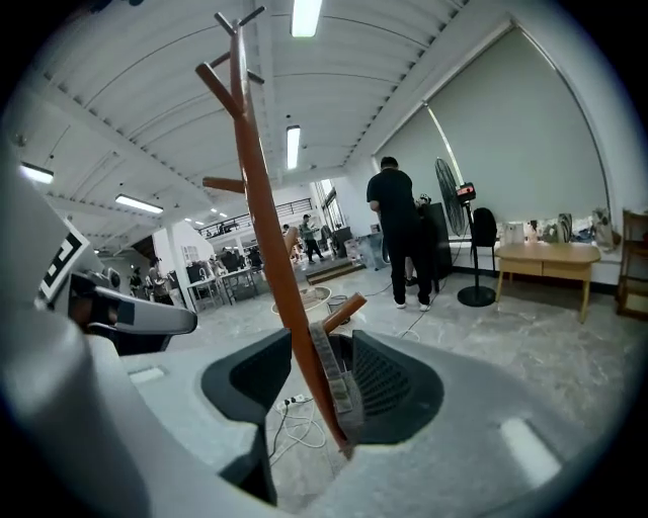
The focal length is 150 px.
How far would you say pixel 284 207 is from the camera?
5.010m

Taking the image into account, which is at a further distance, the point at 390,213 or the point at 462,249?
the point at 462,249

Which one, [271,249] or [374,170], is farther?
[374,170]

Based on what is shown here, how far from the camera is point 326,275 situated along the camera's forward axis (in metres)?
3.581

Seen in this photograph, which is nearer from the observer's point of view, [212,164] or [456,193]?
[456,193]

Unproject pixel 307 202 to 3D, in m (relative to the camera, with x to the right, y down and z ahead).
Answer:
(-0.466, -1.879, 5.161)

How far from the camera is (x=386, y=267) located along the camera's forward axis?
3.099 metres

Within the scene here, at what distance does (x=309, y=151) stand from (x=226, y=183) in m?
3.411

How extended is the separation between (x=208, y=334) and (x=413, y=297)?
10.259 ft

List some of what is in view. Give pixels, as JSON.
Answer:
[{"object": "white cable", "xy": [295, 421]}, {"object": "grey ribbed strip", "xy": [333, 390]}, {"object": "short peg", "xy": [342, 312]}]

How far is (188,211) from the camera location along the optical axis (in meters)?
3.293

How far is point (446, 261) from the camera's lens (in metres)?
1.776

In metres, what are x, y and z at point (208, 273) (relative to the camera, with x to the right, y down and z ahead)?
(-3.331, 0.511, 3.920)

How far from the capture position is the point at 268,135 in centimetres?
202.5

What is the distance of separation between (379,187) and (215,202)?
158.85 inches

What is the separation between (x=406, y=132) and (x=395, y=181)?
1.739 m

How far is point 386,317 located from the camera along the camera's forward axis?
146.0cm

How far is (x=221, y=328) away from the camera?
221.5 cm
